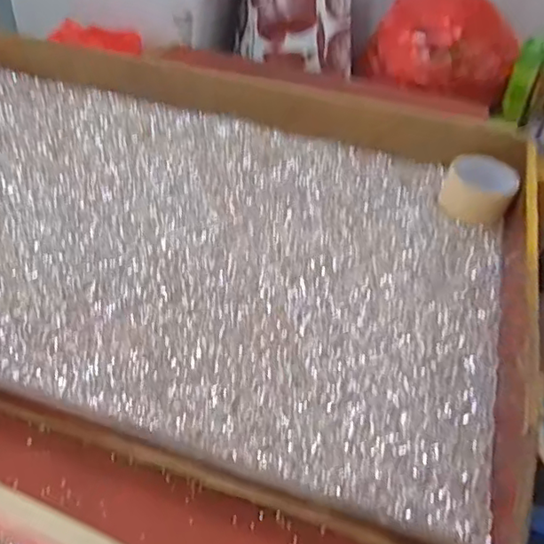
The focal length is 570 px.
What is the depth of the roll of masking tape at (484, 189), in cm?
76.5
